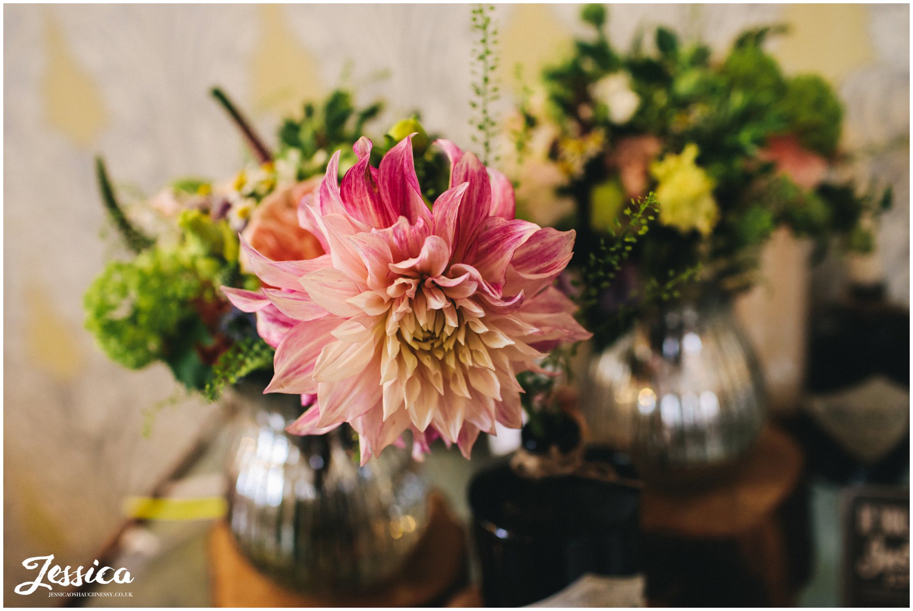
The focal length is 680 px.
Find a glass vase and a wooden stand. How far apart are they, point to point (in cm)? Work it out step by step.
Glass vase: pixel (319, 501), depth ≈ 36.0 cm
Wooden stand: pixel (398, 591), depth ≈ 39.0 cm
Offset in the image plane ≈ 7.2 cm
Depth offset = 39.0 - 36.0 = 3.0 cm
Distance = √(offset in the image plane² + depth offset²) = √(7.2² + 3.0²) = 7.8 cm
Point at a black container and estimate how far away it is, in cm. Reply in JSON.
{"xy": [550, 533], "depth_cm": 31.1}
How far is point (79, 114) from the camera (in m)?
0.565
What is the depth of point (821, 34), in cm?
51.3
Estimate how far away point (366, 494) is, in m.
0.368
